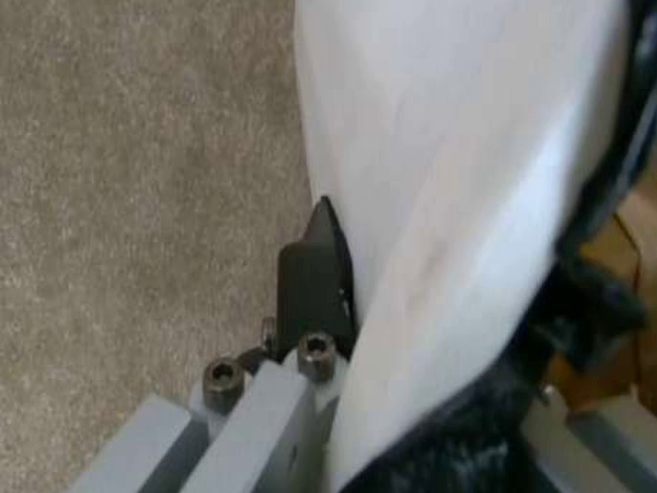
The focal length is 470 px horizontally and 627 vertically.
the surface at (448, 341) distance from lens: 7.3 cm.
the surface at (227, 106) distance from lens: 31.5 cm.
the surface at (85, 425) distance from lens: 27.4 cm.
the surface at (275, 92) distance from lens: 33.3 cm.
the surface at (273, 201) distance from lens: 33.4 cm.
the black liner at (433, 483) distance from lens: 8.3 cm.
